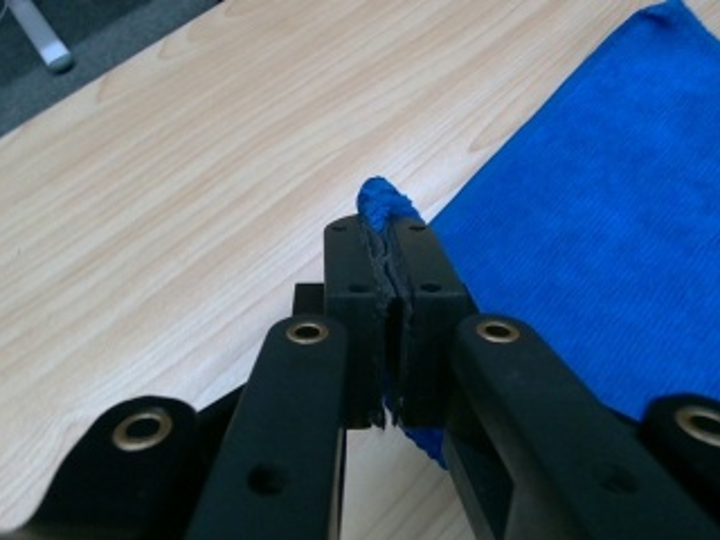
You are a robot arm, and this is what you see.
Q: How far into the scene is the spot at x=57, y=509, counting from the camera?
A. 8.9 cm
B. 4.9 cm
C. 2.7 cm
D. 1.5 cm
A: B.
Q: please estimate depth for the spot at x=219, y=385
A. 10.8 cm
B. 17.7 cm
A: B.
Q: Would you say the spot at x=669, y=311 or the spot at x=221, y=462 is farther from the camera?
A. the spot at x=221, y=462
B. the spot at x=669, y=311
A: B.
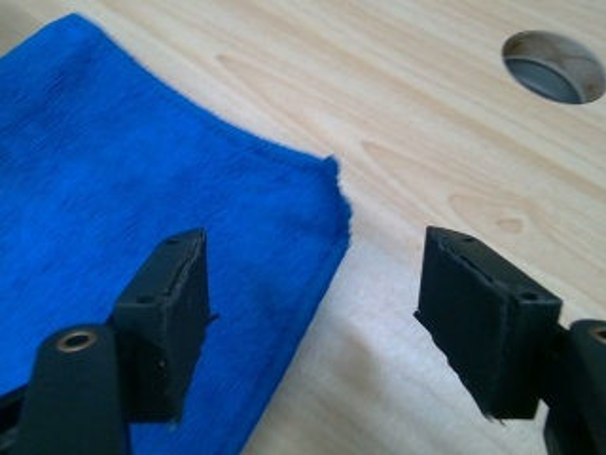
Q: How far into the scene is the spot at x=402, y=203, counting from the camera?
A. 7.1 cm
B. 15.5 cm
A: B.
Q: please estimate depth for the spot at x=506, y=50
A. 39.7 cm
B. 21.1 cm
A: B.
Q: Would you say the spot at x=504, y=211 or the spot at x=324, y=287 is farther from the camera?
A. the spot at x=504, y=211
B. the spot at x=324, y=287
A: A.
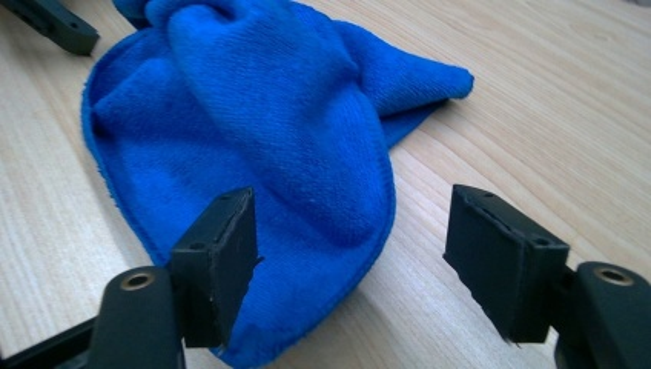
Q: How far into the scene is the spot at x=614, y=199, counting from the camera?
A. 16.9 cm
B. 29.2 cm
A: A.
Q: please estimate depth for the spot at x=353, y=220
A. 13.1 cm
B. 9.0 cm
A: A.
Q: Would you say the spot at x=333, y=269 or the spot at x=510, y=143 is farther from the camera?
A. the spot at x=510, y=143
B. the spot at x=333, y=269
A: A.
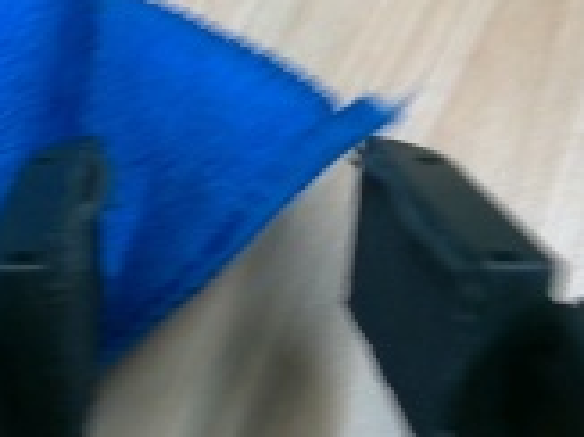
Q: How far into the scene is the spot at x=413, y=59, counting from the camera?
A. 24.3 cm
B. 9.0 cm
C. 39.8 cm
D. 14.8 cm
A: D.
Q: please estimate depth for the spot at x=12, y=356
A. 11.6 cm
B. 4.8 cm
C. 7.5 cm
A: C.
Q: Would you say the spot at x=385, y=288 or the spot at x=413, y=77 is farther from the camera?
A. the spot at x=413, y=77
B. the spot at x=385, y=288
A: A.
